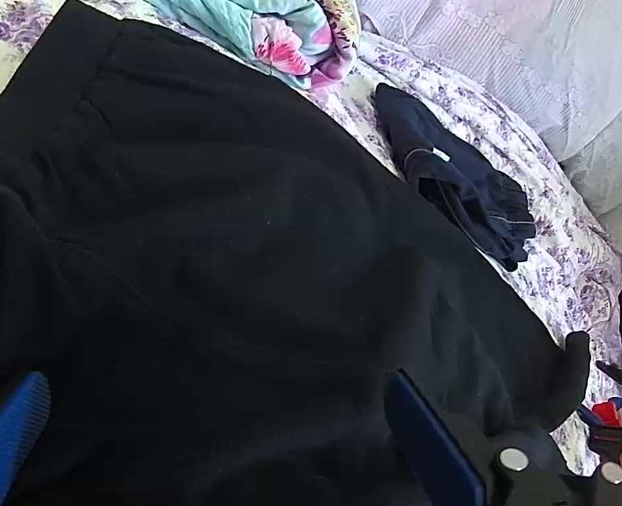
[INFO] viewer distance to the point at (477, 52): 69.0 centimeters
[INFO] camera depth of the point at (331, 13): 31.8 centimeters
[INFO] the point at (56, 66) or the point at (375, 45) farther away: the point at (375, 45)
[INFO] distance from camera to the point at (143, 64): 17.9 centimeters
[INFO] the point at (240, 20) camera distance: 30.5 centimeters
